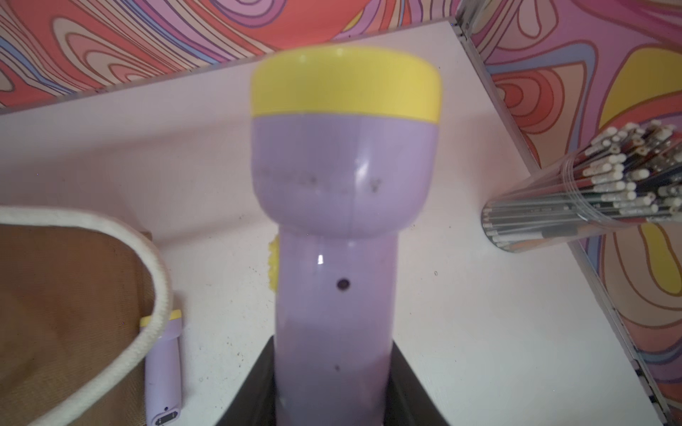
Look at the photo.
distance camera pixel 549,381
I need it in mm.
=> 316
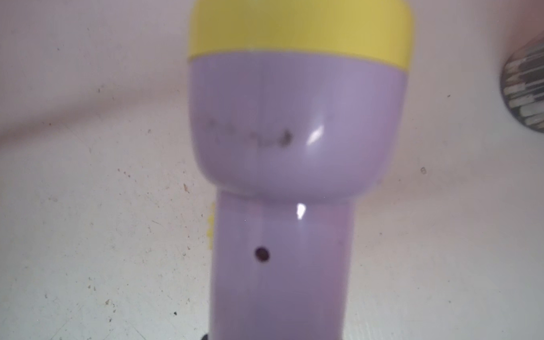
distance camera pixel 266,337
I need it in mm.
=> 60
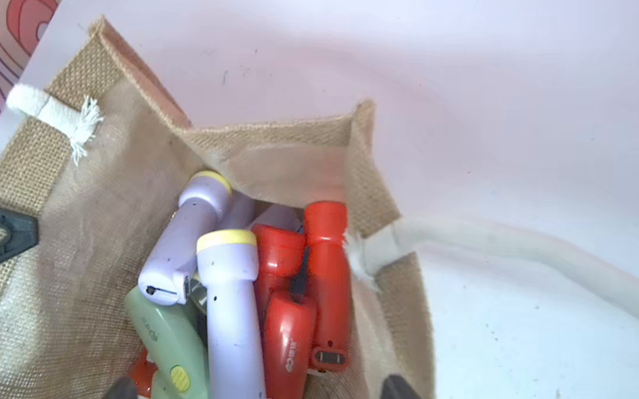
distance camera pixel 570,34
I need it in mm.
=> 456
